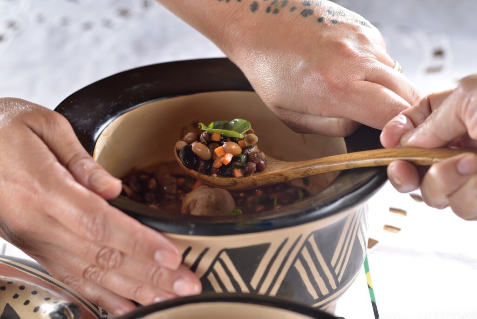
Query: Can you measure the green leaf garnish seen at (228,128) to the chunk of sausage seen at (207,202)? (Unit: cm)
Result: My estimate is 6.3cm.
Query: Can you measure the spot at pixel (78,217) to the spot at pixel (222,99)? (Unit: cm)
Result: My estimate is 20.6cm.
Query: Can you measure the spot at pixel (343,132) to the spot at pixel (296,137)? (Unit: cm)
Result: My estimate is 8.1cm.
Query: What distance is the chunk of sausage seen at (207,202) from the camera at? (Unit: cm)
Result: Somewhere near 59.6cm.
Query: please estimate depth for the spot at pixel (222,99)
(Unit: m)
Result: Roughly 0.667m from the viewpoint.
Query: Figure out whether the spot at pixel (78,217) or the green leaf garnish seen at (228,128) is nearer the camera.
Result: The spot at pixel (78,217).
